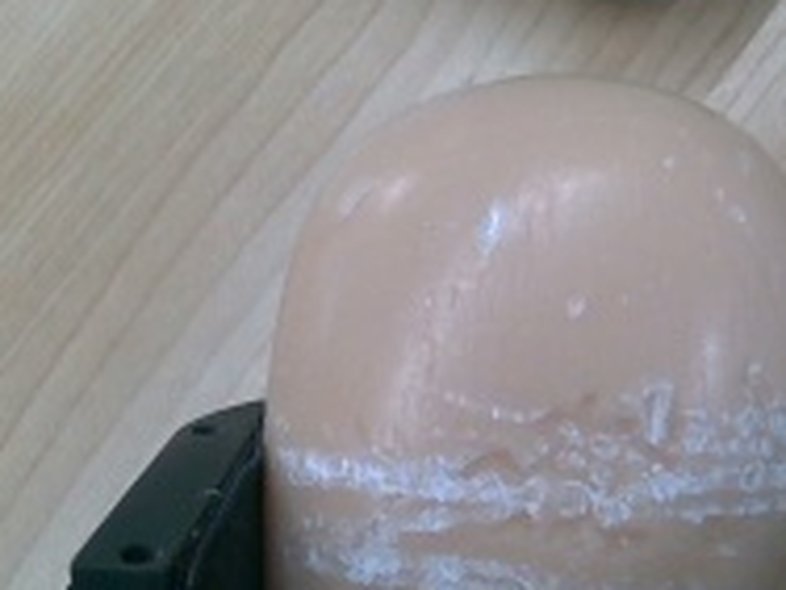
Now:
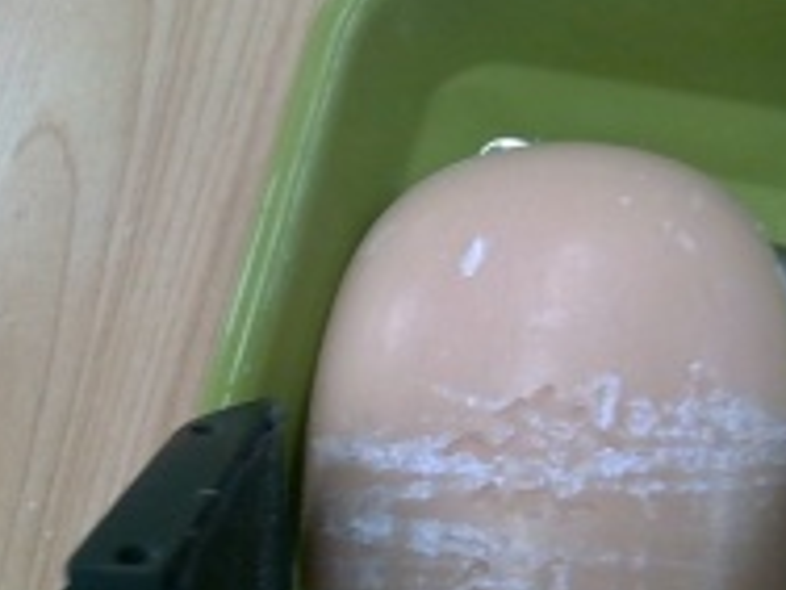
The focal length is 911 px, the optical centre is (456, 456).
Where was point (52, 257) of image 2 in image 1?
out of view
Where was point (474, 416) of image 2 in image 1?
moved
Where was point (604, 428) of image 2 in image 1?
moved
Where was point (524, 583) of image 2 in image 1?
moved
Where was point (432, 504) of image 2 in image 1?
moved
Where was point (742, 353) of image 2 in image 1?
moved
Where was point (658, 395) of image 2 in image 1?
moved
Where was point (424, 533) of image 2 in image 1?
moved
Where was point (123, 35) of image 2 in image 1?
out of view
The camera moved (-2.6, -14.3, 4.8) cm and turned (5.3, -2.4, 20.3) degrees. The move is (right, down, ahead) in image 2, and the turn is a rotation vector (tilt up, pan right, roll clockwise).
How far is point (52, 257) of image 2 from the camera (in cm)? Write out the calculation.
Match in image 1: out of view, so can't triangulate
Depth ≈ 15.2 cm
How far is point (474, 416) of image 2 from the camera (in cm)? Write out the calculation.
Match in image 1: it moved, so can't triangulate
Depth ≈ 8.4 cm
